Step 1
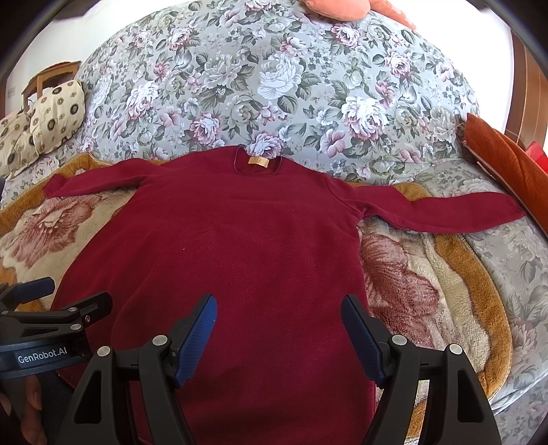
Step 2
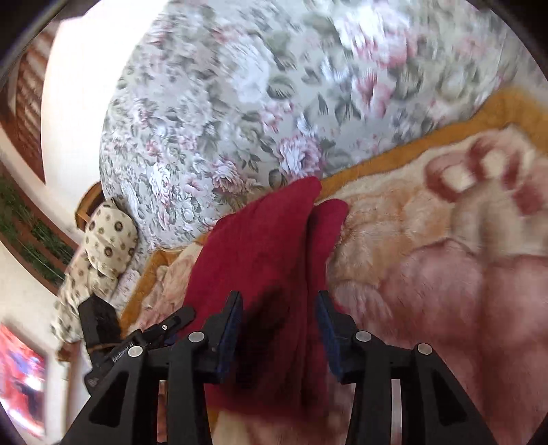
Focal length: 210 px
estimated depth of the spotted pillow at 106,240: 21.4 inches.
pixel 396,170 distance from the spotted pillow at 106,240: 31.2 inches.
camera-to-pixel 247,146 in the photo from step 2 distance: 13.4 inches.
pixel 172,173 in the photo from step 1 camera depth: 14.5 inches.
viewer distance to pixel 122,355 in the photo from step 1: 2.4 inches.
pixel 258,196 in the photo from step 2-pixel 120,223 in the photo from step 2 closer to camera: Pixel 258,196 in the photo from step 2.
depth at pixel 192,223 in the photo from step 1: 9.8 inches.
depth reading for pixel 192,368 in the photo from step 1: 2.9 inches.
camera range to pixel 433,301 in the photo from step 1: 7.7 inches.
